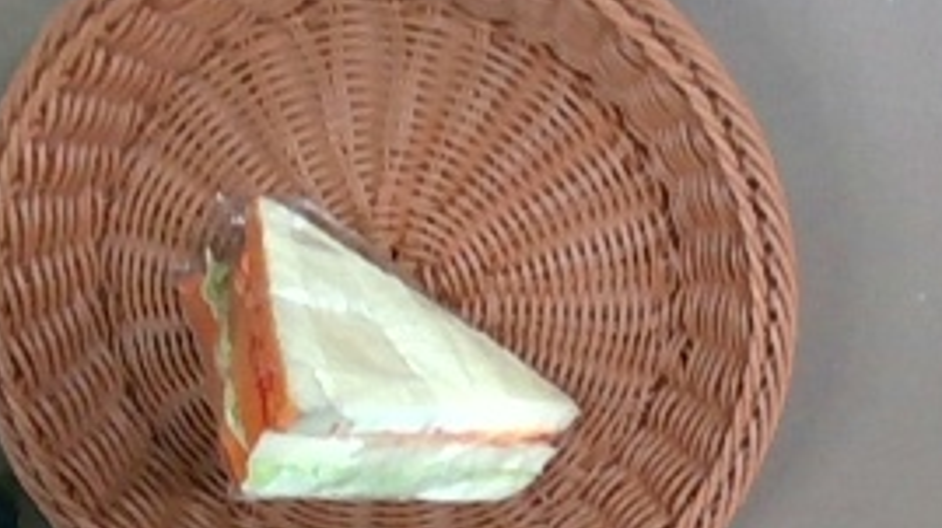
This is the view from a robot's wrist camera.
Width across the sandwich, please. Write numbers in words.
fourteen centimetres
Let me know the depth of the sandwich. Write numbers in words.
forty-three centimetres
